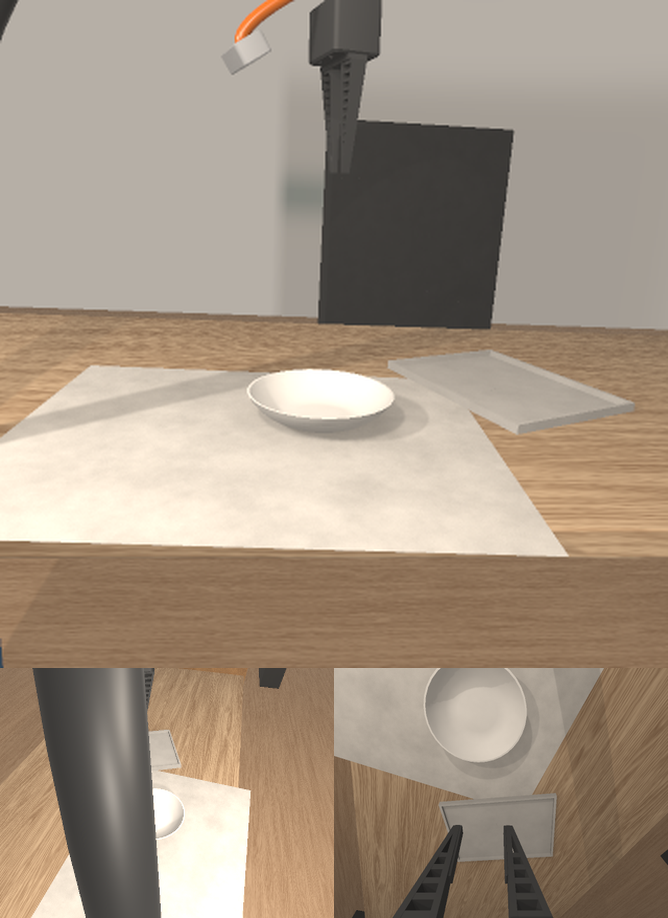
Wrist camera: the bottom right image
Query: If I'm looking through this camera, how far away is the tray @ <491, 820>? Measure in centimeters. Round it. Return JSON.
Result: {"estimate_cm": 52}
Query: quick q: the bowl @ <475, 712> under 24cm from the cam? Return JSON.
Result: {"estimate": false}
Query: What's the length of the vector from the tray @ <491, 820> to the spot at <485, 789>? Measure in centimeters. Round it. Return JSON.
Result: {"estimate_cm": 10}
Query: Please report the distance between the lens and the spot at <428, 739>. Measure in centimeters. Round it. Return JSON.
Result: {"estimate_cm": 40}
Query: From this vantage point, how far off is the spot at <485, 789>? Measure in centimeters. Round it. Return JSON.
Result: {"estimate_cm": 47}
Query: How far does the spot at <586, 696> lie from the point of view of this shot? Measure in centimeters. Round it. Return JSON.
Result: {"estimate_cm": 36}
